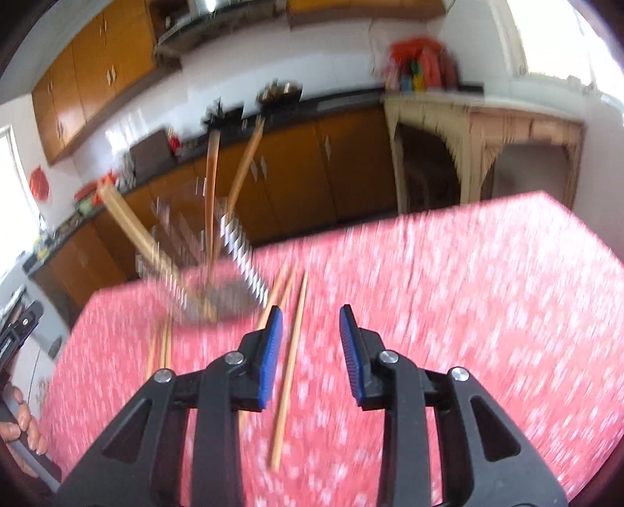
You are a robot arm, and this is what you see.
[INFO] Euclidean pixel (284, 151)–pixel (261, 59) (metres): 0.88
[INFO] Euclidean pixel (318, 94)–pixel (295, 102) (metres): 0.34
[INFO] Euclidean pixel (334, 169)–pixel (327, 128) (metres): 0.25
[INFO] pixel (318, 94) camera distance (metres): 1.49
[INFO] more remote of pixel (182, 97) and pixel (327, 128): pixel (182, 97)
